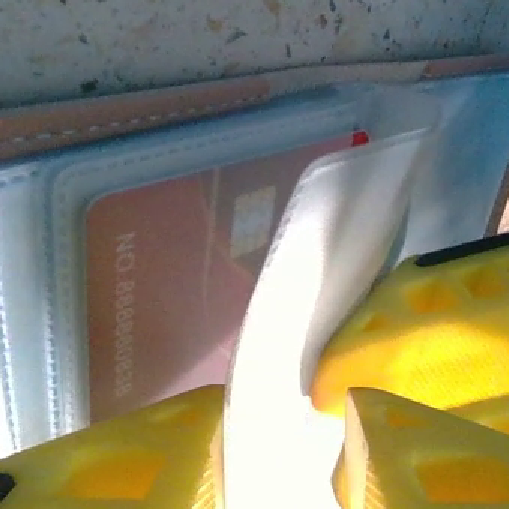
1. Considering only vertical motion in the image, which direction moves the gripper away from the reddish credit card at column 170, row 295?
down
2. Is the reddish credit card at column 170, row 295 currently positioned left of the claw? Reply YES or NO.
YES
